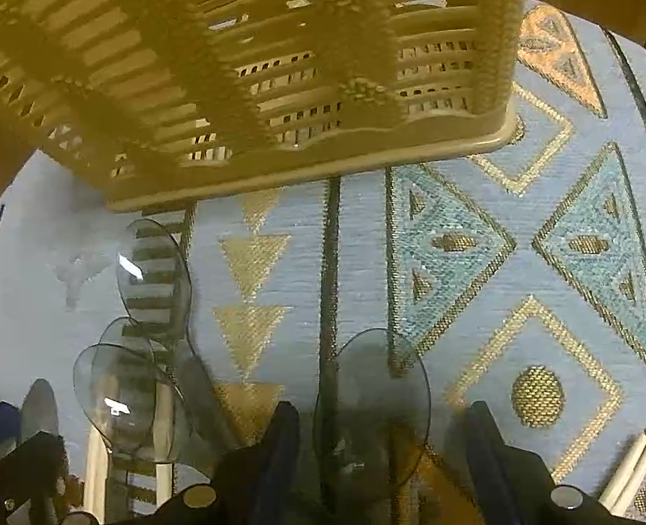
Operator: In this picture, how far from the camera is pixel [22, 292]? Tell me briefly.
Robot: Close to 196 mm.
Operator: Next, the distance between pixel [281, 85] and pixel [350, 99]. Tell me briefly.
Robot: I'd say 22 mm.
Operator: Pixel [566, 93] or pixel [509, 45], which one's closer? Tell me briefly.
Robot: Pixel [509, 45] is closer.
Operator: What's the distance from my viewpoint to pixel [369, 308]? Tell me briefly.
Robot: It's 139 mm away.
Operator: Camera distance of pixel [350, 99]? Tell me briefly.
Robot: Around 126 mm.
